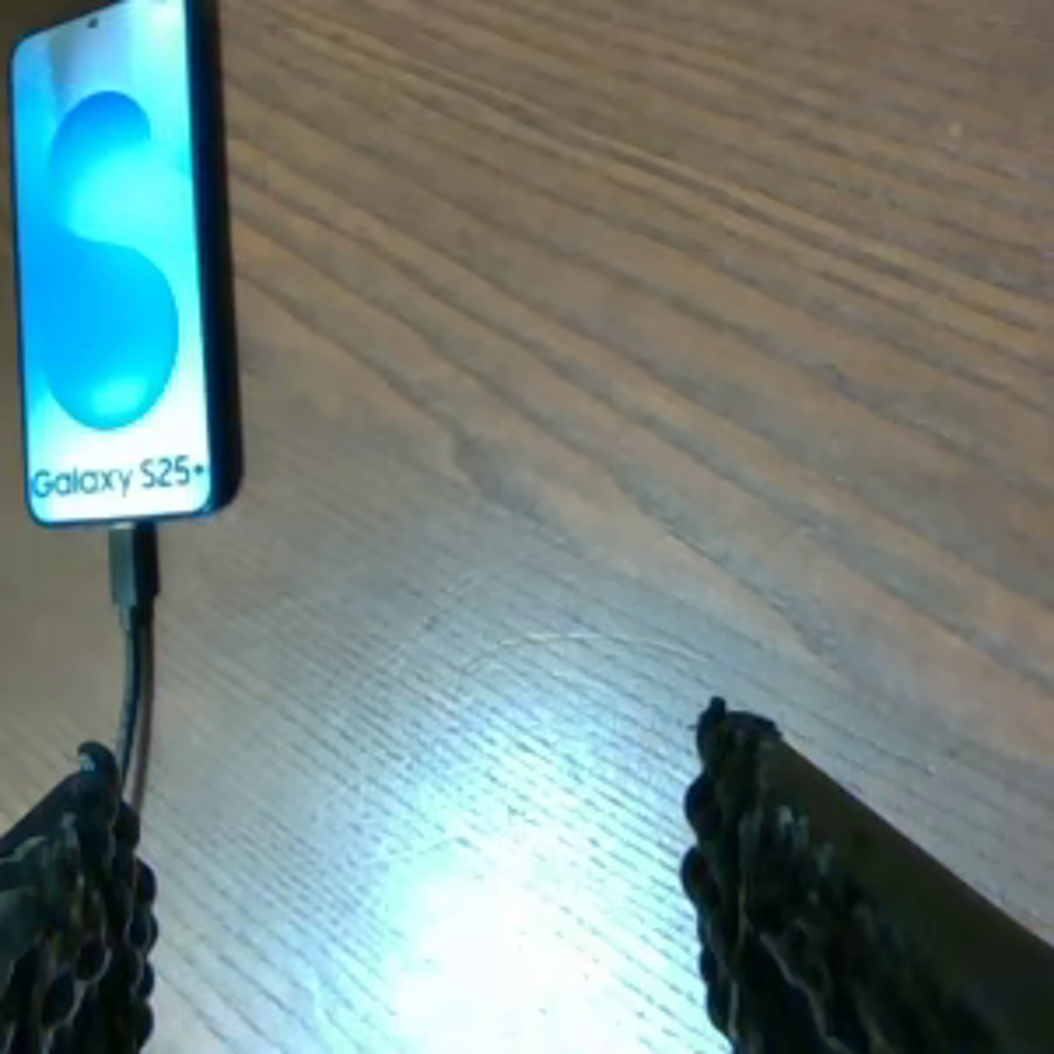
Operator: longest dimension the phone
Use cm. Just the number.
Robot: 15.4
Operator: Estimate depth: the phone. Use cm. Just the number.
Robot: 34.0
